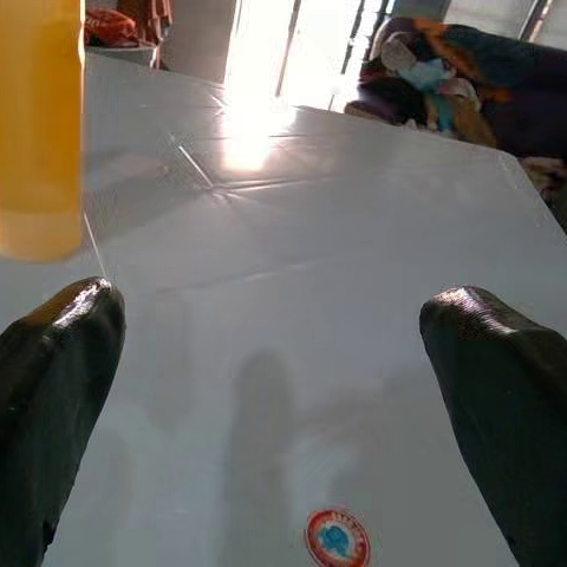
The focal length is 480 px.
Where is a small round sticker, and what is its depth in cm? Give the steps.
Position in the image: (337, 539)
Edge pixels: (306, 538), (367, 538)
Apparent size = 367 − 306 = 61 px
Real size ≈ 2.1 cm
Depth = focal length × real size / apparent size = 480 × 2.1 / 61 = 16.5 cm
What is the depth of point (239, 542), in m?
0.152
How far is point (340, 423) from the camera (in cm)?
20.1
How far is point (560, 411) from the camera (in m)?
0.064
